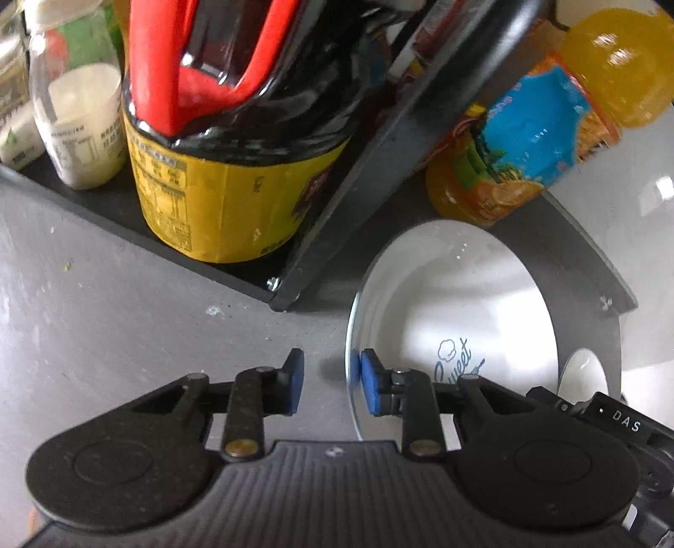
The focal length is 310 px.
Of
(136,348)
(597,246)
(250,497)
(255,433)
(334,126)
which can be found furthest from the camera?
(597,246)

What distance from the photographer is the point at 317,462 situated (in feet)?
0.179

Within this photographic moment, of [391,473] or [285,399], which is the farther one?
[285,399]

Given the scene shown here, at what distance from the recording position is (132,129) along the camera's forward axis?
0.264ft

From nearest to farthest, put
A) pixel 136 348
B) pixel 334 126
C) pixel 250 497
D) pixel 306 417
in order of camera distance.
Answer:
pixel 250 497
pixel 334 126
pixel 136 348
pixel 306 417

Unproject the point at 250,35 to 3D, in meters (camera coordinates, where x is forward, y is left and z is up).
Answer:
(0.064, 0.024, 0.069)

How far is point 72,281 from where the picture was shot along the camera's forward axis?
0.456 ft

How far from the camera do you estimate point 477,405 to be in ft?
0.245

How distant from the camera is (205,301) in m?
0.170

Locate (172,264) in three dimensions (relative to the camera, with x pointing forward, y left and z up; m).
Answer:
(0.169, 0.098, 0.012)

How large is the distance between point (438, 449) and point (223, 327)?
0.141m

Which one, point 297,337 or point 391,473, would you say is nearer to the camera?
point 391,473

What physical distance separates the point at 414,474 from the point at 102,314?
0.578 ft

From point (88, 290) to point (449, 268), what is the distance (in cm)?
24.8

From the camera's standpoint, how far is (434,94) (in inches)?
1.90

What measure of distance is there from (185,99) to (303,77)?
35 mm

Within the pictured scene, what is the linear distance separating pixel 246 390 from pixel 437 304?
17.5 cm

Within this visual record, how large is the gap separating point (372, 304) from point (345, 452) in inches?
5.20

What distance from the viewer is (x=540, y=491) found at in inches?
1.55

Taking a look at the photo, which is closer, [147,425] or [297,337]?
[147,425]

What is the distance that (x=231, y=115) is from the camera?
0.079 meters

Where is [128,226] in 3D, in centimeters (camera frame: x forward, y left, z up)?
(14.4, 11.5, 3.2)

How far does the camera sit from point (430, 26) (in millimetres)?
147
